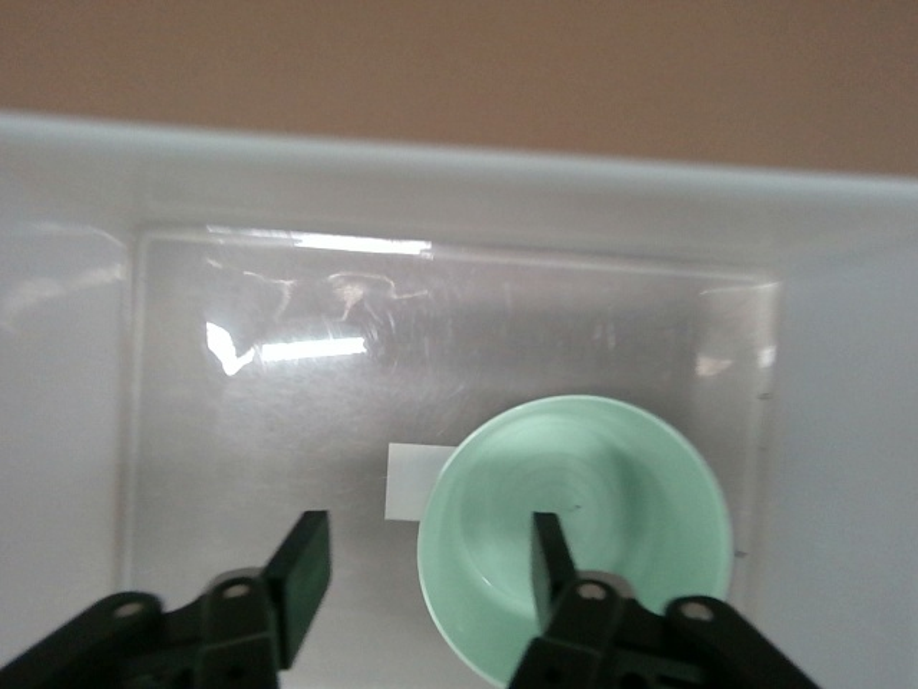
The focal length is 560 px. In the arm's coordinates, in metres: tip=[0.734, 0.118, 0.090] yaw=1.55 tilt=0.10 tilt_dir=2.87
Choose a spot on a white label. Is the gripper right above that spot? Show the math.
White label: pixel (416, 480)
Going straight down, the gripper lands at: (434, 510)
Error right in the image ≈ -0.009 m
Error up in the image ≈ 0.004 m
Image right, in the arm's axes = (cos(yaw), sin(yaw)) = (cos(1.55), sin(1.55)) = (0.021, 1.000)
Image up, in the arm's axes = (-sin(yaw), cos(yaw)) = (-1.000, 0.021)
Move = error right · image right + error up · image up = -0.009 · (0.021, 1.000) + 0.004 · (-1.000, 0.021) = (-0.004, -0.009) m
New position = tip + move = (0.734, 0.118) + (-0.004, -0.009) = (0.730, 0.109) m
Length of the move = √((-0.004)² + (-0.009)²) = 0.010 m
Lined up (within 0.02 m)? 0.010 < 0.02, so yes
